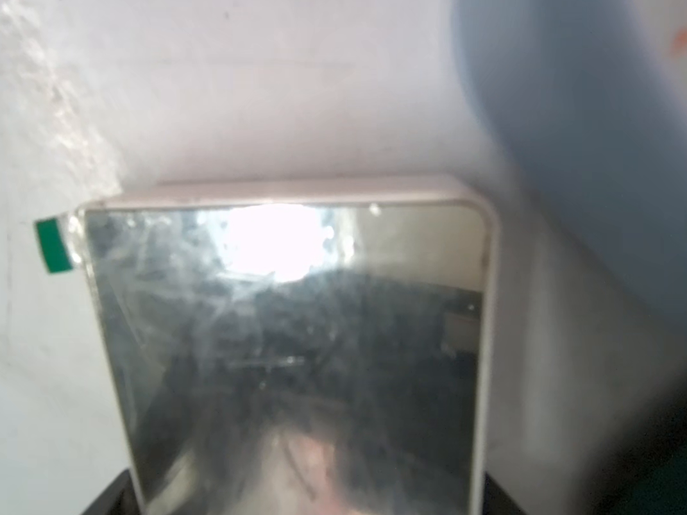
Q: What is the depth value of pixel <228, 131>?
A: Pixel <228, 131> sits about 7.4 cm away.
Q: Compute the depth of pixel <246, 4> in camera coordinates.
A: Looks like 6.7 cm.
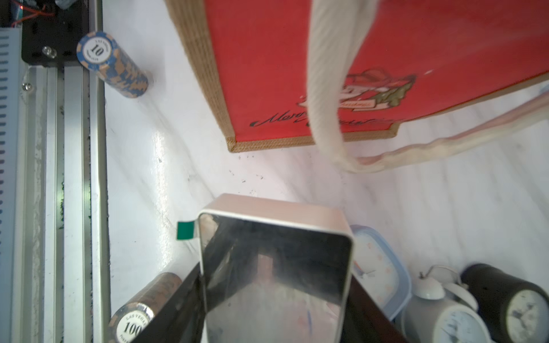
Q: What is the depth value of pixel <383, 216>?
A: Pixel <383, 216> sits about 26.9 cm away.
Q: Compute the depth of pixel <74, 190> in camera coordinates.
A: Looks like 23.1 cm.
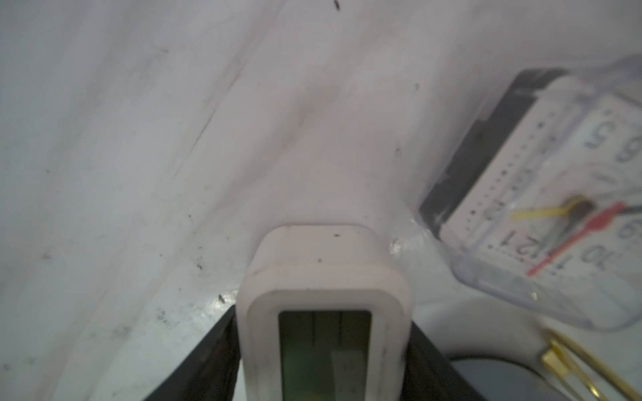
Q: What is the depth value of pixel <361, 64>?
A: Pixel <361, 64> sits about 7.6 cm away.
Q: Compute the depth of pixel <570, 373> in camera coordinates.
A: Looks like 10.4 cm.
